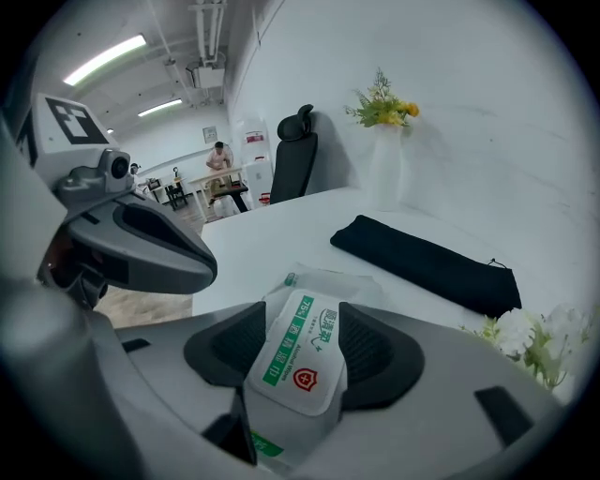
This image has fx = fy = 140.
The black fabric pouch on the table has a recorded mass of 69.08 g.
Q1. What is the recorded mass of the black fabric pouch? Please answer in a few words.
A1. 69.08 g

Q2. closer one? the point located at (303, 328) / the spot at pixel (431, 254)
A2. point located at (303, 328)

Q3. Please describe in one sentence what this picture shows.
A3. A wide-angle view from a robotic gripper shows a white package with green and red printing held between dark jaws, above a white table with a black fabric pouch and a vase of flowers, with an office-like room in the background.

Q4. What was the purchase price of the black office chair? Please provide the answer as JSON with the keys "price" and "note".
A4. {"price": null, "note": "The purchase price of the chair cannot be determined from the photo."}

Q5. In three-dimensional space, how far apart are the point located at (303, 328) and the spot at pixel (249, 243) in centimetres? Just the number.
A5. 24

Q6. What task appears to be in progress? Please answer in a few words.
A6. Gripping a white package of wipes or similar.

